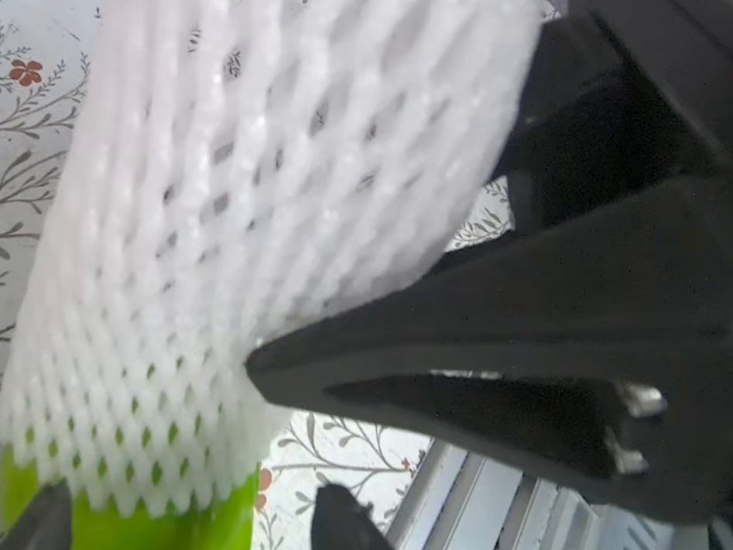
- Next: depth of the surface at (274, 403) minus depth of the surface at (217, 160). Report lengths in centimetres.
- 2.8 cm.
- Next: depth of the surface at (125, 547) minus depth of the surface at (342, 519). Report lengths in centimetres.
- 2.1 cm.
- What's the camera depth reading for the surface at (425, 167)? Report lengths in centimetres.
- 8.6 cm.
